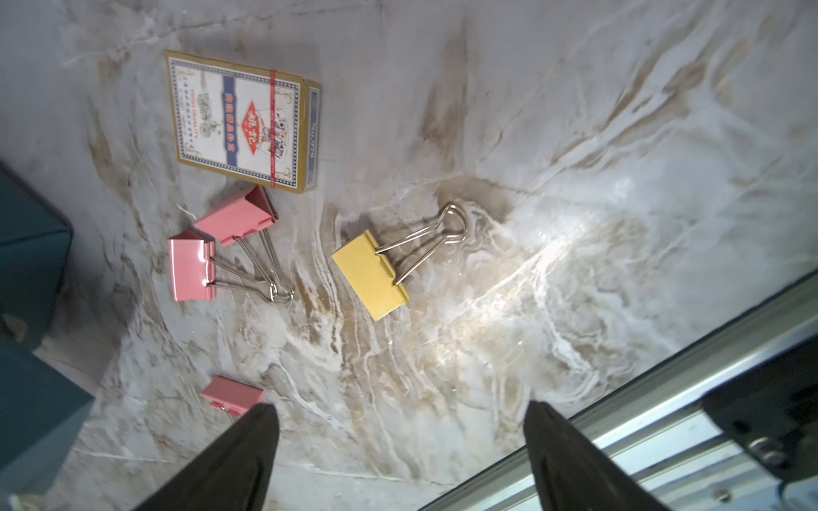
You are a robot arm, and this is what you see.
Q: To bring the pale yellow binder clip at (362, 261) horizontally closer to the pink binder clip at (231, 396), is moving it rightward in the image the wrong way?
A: yes
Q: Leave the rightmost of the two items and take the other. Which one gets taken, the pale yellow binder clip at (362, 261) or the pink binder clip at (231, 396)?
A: the pink binder clip
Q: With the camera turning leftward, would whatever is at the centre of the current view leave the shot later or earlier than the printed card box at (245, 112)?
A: earlier
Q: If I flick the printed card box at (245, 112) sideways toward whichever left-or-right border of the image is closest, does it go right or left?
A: left
